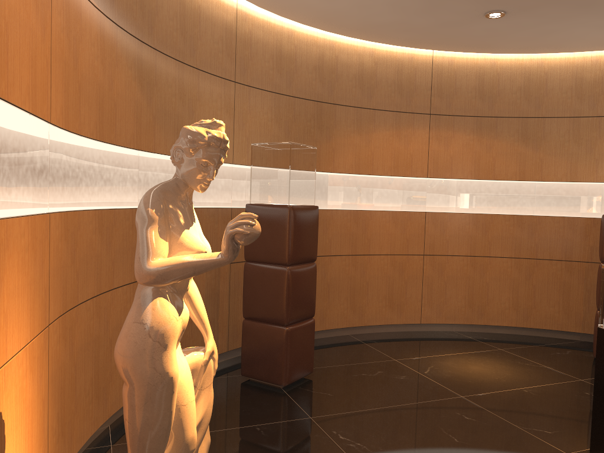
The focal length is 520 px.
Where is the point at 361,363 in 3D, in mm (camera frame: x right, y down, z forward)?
(569, 1310, 5020)

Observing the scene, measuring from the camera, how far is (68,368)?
273cm

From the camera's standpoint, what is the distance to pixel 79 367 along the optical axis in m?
2.90

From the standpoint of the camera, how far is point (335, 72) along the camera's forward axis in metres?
5.69

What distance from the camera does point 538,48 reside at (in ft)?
19.0

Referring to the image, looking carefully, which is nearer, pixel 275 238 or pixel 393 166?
pixel 275 238

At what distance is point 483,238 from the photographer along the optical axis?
6.28m

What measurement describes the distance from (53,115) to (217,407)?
2399mm

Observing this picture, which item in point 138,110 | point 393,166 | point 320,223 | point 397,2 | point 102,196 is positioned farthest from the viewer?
point 393,166

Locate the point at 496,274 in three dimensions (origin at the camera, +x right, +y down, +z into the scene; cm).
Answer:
(234, 58, 629)

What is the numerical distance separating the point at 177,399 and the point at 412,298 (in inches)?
183

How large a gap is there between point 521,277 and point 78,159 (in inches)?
206

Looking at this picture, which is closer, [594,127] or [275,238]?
[275,238]

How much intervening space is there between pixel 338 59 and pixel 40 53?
3.98m

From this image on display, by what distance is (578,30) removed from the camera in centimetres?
520

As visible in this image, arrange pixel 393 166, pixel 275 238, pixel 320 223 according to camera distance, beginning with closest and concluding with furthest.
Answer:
pixel 275 238 → pixel 320 223 → pixel 393 166

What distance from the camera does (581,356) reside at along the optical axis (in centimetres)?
548

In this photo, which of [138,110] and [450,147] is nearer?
[138,110]

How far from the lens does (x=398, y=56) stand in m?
6.02

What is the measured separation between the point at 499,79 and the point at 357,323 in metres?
3.32

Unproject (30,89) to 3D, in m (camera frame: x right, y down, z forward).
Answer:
(-1.07, -0.54, 2.05)

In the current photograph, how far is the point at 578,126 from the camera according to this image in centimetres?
602

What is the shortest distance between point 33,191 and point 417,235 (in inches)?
188
